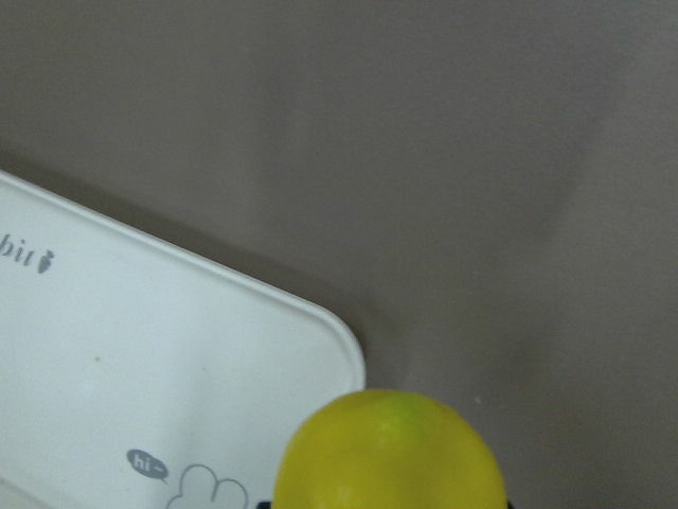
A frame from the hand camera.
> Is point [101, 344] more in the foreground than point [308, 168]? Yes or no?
no
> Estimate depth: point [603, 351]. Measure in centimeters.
about 21.4 centimetres
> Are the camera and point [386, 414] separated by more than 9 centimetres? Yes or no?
yes
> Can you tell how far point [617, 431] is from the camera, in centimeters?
about 21.9 centimetres
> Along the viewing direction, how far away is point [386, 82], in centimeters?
about 21.5 centimetres
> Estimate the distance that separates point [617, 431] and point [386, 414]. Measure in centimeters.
about 14.6 centimetres
